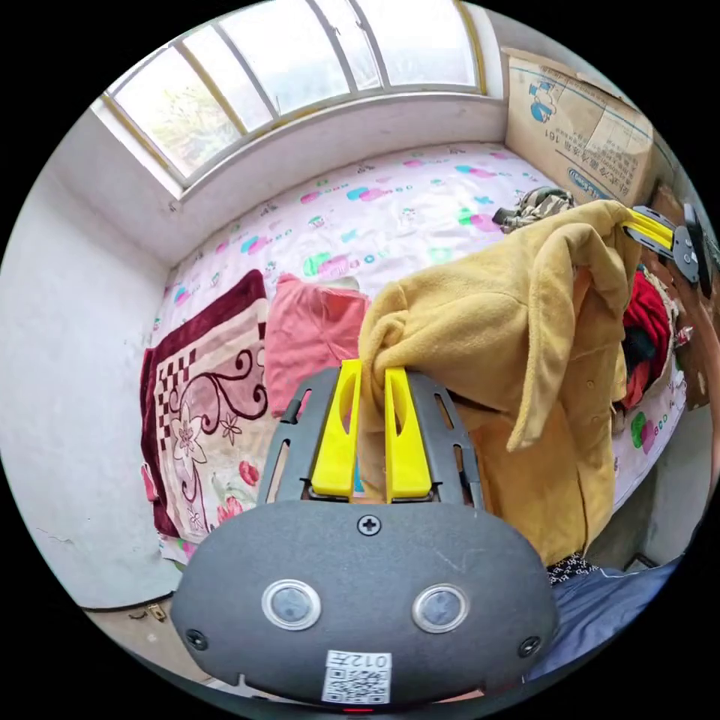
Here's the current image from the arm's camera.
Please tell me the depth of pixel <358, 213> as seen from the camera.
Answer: 79.9 cm
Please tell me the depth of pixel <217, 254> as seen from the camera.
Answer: 102.3 cm
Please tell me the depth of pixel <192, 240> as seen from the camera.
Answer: 111.2 cm
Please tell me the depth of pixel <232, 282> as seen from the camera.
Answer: 86.4 cm
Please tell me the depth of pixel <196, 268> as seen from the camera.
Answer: 106.5 cm
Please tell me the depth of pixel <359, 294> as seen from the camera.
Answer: 47.1 cm
